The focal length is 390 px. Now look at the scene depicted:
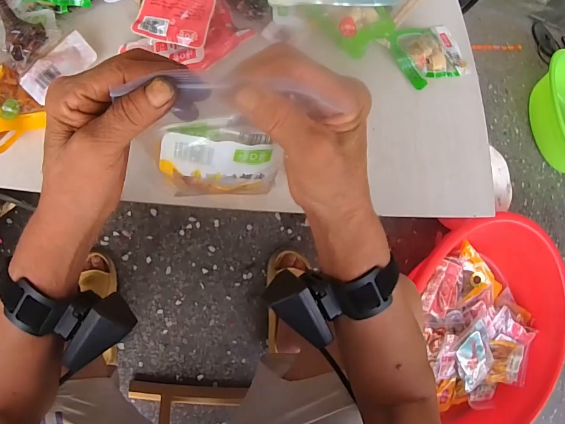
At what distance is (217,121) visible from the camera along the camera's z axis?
241 mm

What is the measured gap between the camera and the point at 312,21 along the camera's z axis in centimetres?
40.5

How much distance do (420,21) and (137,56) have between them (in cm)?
41.6

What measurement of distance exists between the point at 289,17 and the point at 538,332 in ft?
3.66

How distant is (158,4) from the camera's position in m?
0.33

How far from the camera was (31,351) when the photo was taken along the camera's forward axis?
218mm

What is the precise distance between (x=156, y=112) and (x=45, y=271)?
0.13 m

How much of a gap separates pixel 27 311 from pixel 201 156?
159mm

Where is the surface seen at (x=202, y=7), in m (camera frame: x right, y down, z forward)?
(-0.075, -0.199, 0.334)

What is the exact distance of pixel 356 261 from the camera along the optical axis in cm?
26.7

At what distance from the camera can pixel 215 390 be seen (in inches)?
30.83

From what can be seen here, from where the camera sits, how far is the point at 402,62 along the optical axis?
43.0 cm

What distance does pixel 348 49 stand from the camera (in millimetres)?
391

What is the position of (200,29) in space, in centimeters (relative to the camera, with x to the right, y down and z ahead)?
(-7.8, -17.7, 33.8)

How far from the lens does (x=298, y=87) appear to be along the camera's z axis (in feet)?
0.69

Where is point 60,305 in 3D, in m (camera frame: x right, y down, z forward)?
(-0.148, 0.070, 0.227)

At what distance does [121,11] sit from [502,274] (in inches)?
41.73
